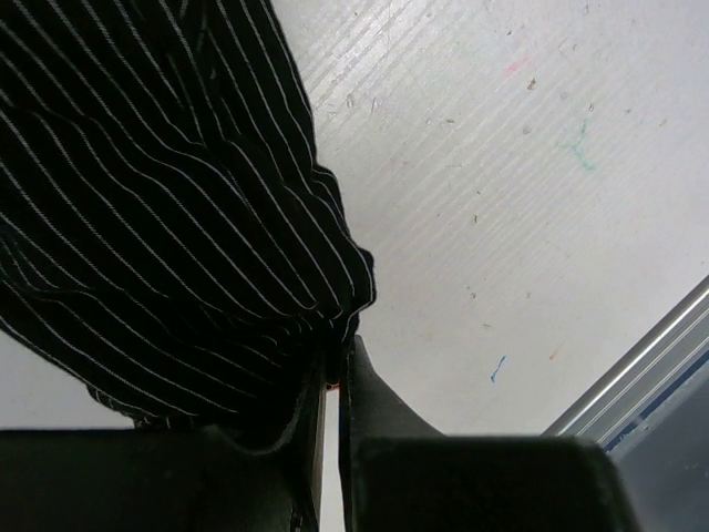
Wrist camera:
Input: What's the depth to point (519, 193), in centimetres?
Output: around 16.8 cm
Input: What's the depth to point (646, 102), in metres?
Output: around 0.172 m
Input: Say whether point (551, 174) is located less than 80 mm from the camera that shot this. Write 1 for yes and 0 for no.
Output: 0
